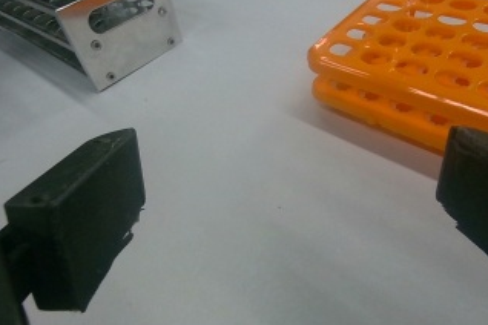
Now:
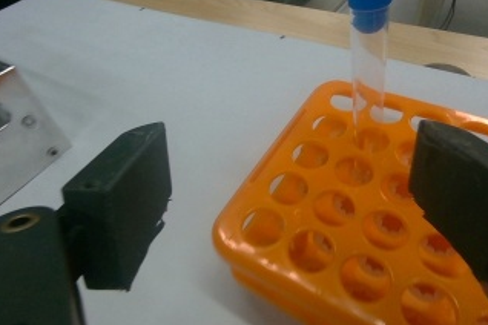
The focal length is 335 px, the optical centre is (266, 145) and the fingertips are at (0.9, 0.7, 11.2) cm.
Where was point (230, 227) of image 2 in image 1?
[322, 50]
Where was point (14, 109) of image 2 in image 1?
out of view
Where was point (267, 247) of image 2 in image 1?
[347, 59]
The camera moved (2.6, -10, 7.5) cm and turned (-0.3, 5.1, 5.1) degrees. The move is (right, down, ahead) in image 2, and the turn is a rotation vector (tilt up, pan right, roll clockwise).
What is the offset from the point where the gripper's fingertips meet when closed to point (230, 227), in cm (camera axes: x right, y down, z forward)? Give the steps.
Match in image 1: (322, 50)
Lens distortion: small
Corrected for the turn = (322, 50) rotated by (0.3, -5.1, -5.1) degrees = (283, 46)
Disparity in y = 46 − 227 = -181 px
Pixels from centre = 46 − 145 = -99 px
Depth = (focal length × move down − pixels from centre × move ahead) / disparity = (335 × (-10) − (-99) × 7.5) / (-181) = (-3350 − (-742.5)) / (-181) = -2607.5 / (-181) = 14.4 cm
Right of the camera = (x − centre x) × depth / focal length = (230 − 266) × 14.4 / 335 = -1.5 cm
Down from the camera = (y − centre y) × depth / focal length = (227 − 145) × 14.4 / 335 = 3.5 cm
Offset = (right, down, depth) − fingertips = (-1.5, 3.5, 14.4) − (0.9, 0.7, 11.2) = (-2.4, 2.8, 3.2) cm
If I closed now, would that point be between the fingertips? no
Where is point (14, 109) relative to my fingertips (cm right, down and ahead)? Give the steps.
Match in image 1: out of view, so can't triangulate
Depth by eye ≈ 21.4 cm
Right of the camera ≈ -16.3 cm
Down from the camera ≈ -2.3 cm
Offset = (right, down, depth) − fingertips = (-16.3, -2.3, 21.4) − (0.9, 0.7, 11.2) = (-17.2, -3.0, 10.2) cm
If I closed now, would that point be between the fingertips? no
